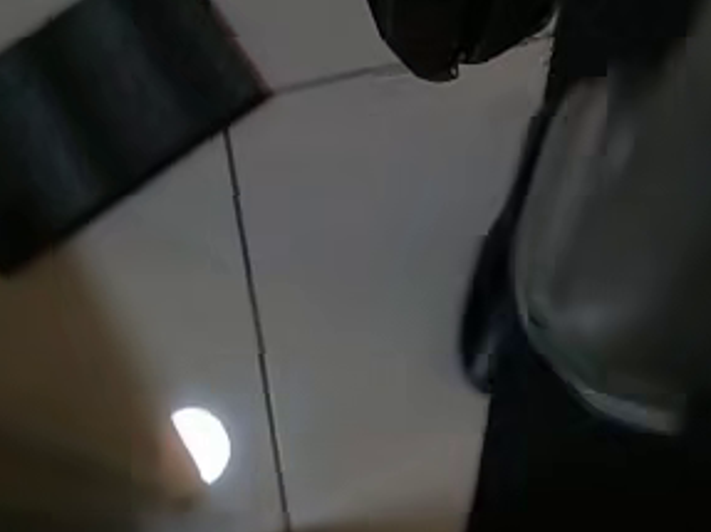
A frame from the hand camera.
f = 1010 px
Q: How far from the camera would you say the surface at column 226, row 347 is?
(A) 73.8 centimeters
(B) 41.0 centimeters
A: (A) 73.8 centimeters
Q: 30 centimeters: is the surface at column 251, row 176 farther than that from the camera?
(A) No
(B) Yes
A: (B) Yes
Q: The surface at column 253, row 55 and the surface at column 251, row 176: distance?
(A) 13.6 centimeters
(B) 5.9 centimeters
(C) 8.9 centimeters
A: (C) 8.9 centimeters
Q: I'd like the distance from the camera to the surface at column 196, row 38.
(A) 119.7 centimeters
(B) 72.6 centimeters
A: (B) 72.6 centimeters
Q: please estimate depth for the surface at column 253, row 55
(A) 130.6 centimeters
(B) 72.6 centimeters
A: (B) 72.6 centimeters
